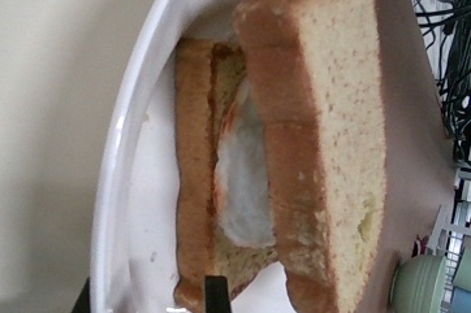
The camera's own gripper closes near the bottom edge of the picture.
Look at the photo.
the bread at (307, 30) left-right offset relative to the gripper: Right by 46 mm.
